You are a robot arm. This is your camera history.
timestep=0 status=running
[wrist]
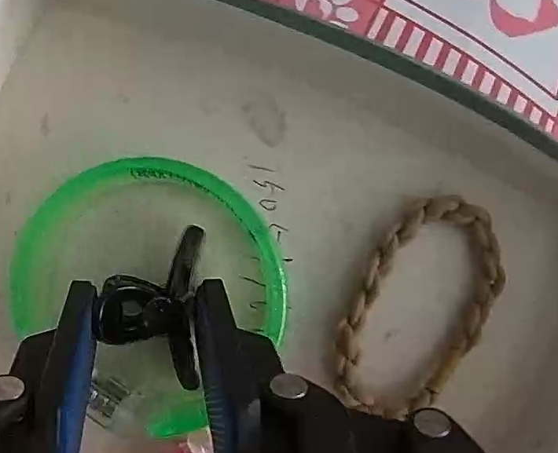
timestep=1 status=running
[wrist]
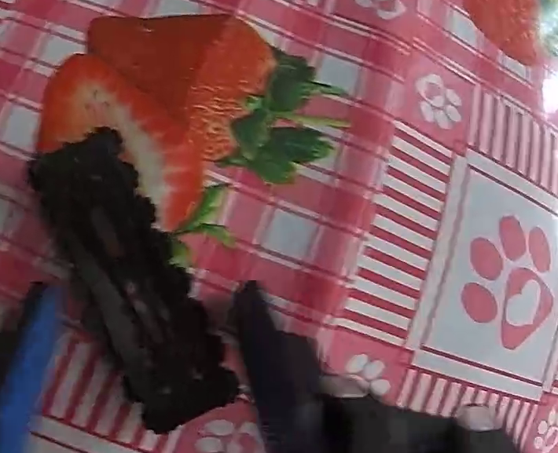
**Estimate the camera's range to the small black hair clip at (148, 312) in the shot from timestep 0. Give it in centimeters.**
11.6

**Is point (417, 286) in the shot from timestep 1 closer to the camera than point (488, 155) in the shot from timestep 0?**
no

